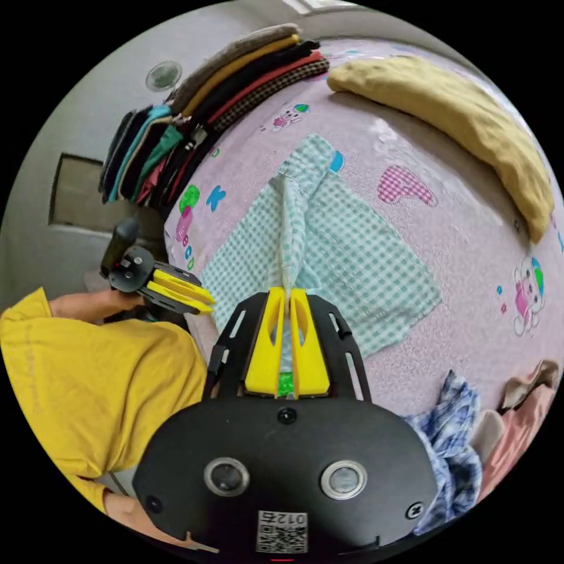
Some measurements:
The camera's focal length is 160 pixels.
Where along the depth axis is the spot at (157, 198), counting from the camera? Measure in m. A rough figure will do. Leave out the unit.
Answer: 0.60
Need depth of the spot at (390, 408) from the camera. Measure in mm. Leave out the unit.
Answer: 183
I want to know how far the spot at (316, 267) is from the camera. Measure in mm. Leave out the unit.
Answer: 249
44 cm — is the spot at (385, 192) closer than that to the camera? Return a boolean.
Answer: True
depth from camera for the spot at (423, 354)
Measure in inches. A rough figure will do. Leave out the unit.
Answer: 7
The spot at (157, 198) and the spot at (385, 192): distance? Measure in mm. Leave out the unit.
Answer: 928
